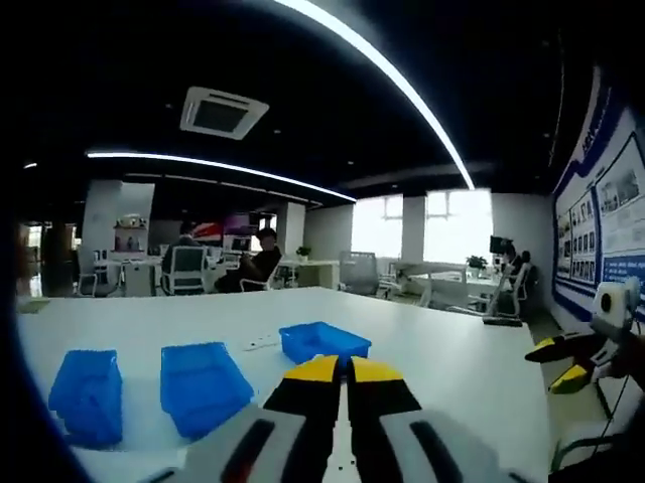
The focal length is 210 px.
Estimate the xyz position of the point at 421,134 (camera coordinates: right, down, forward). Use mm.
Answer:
(1205, -1824, 2465)

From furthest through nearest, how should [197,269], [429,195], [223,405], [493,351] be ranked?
[429,195], [197,269], [493,351], [223,405]

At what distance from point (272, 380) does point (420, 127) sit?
3.092 metres

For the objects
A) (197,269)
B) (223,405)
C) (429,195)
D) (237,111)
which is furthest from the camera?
(429,195)

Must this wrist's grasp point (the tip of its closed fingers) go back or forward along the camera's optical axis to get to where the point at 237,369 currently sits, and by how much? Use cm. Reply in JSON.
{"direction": "forward", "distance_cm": 12.9}

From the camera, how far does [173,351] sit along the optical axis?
9.93 inches

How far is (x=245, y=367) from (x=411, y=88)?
7.408 ft

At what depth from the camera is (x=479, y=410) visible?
0.209 meters

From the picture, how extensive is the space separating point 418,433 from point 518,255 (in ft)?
12.444

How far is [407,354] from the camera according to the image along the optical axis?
439 mm

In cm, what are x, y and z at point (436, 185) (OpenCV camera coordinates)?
(227.8, -174.3, 426.7)

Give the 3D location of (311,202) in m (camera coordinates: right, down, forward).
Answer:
(-0.735, -1.684, 5.884)

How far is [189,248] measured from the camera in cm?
205.5

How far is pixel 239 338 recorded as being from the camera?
0.466 m

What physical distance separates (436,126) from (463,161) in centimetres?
122.2

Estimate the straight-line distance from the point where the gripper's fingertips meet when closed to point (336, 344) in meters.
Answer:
0.362

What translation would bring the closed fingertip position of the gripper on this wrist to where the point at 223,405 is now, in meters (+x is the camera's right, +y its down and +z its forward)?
(-0.131, 0.118, 0.055)

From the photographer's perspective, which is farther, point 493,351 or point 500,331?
point 500,331

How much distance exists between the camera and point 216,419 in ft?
0.552

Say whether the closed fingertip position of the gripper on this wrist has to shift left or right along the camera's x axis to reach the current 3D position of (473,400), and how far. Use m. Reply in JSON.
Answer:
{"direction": "right", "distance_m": 0.224}

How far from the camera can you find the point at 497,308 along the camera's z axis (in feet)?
5.483

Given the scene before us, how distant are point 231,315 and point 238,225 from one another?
2826 mm

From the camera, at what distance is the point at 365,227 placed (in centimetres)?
563.5

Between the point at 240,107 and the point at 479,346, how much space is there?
2611mm

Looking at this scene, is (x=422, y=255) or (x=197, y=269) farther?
(x=422, y=255)

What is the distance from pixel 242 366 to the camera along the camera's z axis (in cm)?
34.1

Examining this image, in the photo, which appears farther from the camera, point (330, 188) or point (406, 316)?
point (330, 188)
